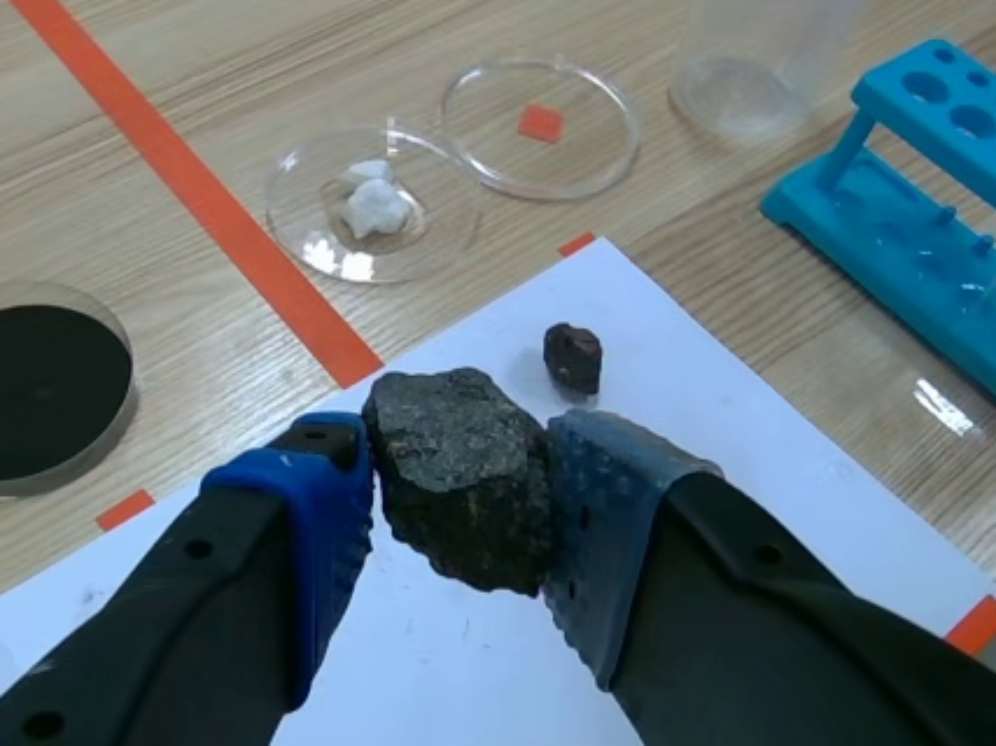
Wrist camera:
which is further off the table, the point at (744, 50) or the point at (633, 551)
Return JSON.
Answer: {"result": "point at (633, 551)"}
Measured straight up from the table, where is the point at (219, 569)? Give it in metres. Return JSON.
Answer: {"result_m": 0.194}
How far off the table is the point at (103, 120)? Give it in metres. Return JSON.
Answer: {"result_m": 0.000}
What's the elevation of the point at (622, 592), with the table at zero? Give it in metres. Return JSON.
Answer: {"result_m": 0.180}
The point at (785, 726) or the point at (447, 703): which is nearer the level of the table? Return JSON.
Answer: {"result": "point at (447, 703)"}
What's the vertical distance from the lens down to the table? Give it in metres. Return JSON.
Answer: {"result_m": 0.282}
